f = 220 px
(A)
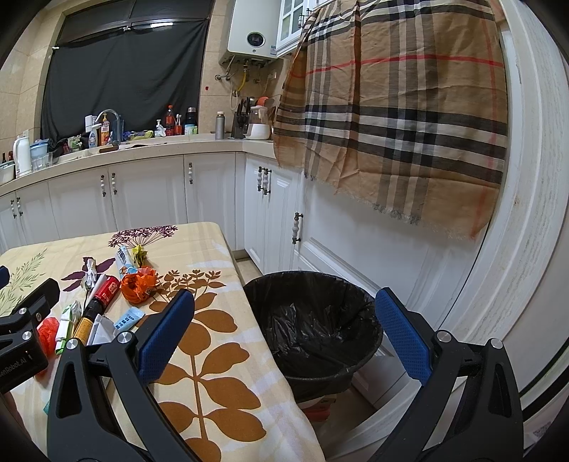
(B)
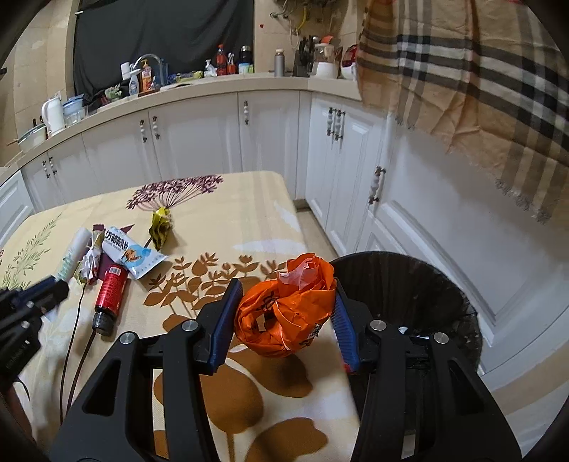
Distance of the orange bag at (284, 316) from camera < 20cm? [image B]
yes
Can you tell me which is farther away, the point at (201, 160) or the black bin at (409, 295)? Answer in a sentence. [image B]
When the point at (201, 160) and the black bin at (409, 295) are compared by camera distance, the farther is the point at (201, 160).
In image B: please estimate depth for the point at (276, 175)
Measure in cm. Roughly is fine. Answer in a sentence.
The scene depth at the point at (276, 175) is 36cm.
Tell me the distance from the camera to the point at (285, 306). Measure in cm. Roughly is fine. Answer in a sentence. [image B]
The camera sees the point at (285, 306) at a depth of 9cm.
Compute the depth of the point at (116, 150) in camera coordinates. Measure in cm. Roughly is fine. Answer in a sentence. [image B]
As far as I can tell, the point at (116, 150) is 81cm from the camera.
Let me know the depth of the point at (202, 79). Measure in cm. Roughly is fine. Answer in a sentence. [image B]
The scene depth at the point at (202, 79) is 115cm.
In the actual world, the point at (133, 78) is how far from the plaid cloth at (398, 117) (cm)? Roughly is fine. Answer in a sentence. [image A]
The distance separating the point at (133, 78) and the plaid cloth at (398, 117) is roughly 184cm.
